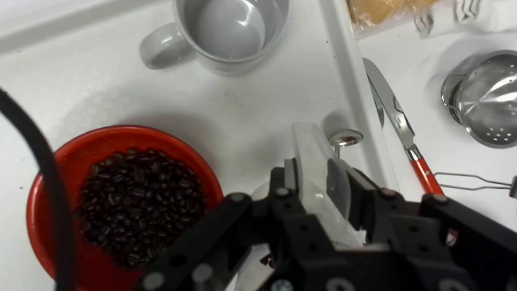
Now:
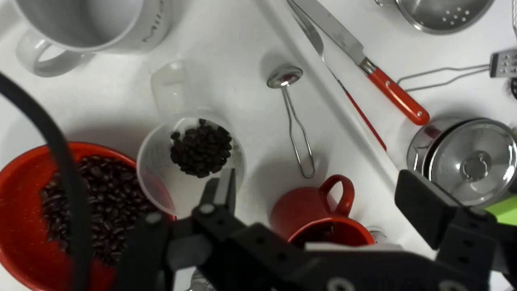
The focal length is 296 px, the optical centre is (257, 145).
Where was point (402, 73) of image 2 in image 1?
[440, 169]
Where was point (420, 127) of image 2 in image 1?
hidden
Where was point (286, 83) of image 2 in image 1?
[344, 144]
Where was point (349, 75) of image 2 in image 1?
[396, 155]
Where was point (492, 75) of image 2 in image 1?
[511, 194]
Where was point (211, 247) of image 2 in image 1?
on the gripper
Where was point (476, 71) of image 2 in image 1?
[500, 187]
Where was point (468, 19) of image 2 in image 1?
[509, 141]
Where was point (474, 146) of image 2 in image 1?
hidden
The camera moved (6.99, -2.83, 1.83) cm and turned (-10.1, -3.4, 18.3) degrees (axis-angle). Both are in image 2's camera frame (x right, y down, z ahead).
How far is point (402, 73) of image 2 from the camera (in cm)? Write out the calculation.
In image 1: (440, 169)
Lens distortion: small
With the camera's turn undone = (440, 169) rotated by (10.1, 3.4, -18.3) degrees = (458, 52)
Shift in x = 458 − 402 = 56 px
Pixels from centre = 458 − 257 = 201 px
Depth = (focal length × move right − pixels from centre × move ahead) / shift = (296 × 6.99 − 201 × 1.83) / 56 = (2069.04 − 367.83) / 56 = 1701.21 / 56 = 30.4 cm
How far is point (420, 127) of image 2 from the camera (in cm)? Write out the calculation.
In image 1: hidden, so can't triangulate
Depth ≈ 32.8 cm
